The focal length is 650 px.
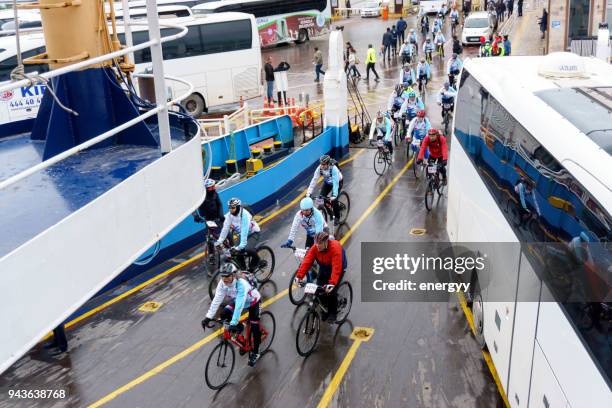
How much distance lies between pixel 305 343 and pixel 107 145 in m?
4.42

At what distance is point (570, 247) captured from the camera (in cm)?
561

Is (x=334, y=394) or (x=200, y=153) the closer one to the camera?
(x=200, y=153)

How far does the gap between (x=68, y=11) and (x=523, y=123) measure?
4.80 m

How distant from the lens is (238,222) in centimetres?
1148

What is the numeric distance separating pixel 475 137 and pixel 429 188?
18.1 feet

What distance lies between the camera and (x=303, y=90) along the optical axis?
30.7 meters

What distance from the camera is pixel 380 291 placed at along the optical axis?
11773 millimetres

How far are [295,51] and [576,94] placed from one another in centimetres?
3519

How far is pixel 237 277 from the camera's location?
28.9 feet

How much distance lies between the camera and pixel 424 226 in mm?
14648

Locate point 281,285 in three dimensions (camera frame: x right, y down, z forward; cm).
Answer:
(-46, 152, 1215)

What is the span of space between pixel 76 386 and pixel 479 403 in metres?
5.50

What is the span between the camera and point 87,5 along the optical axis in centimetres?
587

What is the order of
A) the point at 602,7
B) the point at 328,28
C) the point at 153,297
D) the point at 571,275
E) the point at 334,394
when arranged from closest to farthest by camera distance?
1. the point at 571,275
2. the point at 334,394
3. the point at 153,297
4. the point at 602,7
5. the point at 328,28

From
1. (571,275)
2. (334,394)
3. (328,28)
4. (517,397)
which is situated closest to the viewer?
(571,275)

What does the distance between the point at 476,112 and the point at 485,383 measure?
4.00m

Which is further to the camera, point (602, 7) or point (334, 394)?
point (602, 7)

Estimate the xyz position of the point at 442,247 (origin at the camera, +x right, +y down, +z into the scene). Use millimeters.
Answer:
(2827, 901, 13531)

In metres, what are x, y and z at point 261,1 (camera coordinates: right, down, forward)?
(-2.60, -11.85, 38.22)

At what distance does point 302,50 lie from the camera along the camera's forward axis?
4144cm

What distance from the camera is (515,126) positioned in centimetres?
760

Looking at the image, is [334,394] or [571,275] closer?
[571,275]
